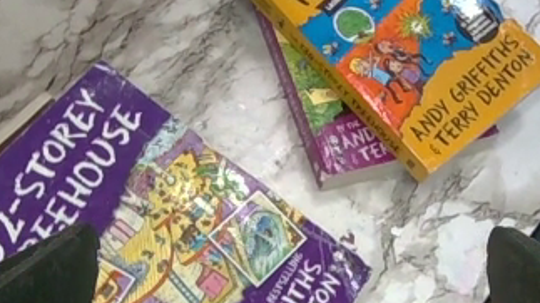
Input: Along the camera's left-right direction, which way would the orange-yellow book at pixel (422, 54) have to move to get closer to the purple book at pixel (224, 292): right or left?
[A] left [B] right
Output: [A] left
Input: Treated as a south-up map, would the orange-yellow book at pixel (422, 54) lie to the south of the purple book at pixel (224, 292)?
[A] yes [B] no
Output: [A] yes
